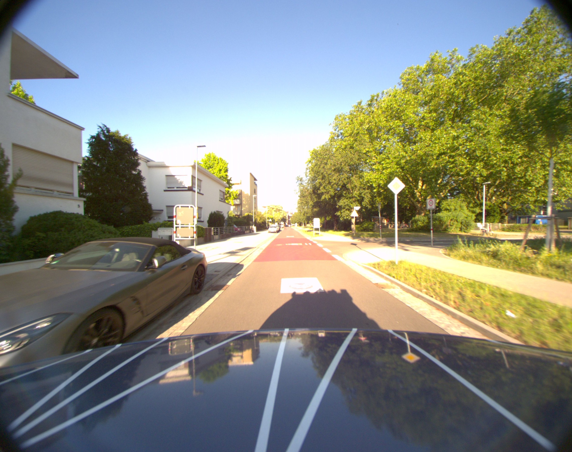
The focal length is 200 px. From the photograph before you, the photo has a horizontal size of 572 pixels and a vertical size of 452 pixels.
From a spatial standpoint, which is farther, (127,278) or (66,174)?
(66,174)

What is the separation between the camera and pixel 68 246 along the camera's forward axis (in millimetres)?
6762

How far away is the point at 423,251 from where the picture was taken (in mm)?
9643

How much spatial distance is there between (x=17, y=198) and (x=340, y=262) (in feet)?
39.4

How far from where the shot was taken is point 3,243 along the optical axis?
5.76 m

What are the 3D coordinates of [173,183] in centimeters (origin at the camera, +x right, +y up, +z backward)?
(-1148, 448, -2020)

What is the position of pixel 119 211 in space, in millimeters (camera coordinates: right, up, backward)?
(-11025, 1109, -13206)

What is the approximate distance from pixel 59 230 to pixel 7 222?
1297mm

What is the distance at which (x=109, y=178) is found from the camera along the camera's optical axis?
1292 centimetres

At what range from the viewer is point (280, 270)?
746 centimetres

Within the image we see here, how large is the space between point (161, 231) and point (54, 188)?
4.69 m

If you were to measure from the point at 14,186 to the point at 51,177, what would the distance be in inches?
51.7

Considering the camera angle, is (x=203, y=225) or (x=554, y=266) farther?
(x=203, y=225)

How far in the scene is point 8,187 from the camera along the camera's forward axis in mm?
5826

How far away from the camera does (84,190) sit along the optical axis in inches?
500

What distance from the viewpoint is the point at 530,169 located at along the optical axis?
19.3 meters

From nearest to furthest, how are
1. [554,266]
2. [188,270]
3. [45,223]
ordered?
[188,270], [554,266], [45,223]

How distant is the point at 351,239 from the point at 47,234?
723 inches

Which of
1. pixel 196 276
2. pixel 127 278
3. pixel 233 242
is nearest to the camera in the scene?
pixel 127 278

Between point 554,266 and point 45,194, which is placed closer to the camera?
point 554,266

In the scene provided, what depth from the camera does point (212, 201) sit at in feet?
84.3

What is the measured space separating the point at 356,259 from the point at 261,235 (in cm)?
2190

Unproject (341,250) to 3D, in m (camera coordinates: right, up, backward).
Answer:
(3.12, -1.29, -11.50)
